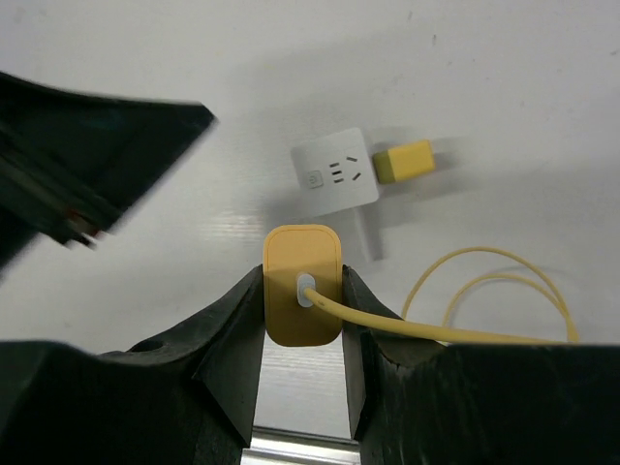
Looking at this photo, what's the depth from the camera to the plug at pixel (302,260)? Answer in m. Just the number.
0.135

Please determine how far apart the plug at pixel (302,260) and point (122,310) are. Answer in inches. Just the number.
15.0

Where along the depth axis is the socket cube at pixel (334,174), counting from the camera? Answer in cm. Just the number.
29.4

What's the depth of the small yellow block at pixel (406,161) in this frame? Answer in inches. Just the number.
11.5

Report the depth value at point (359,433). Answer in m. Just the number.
0.087

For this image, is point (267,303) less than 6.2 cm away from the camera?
No

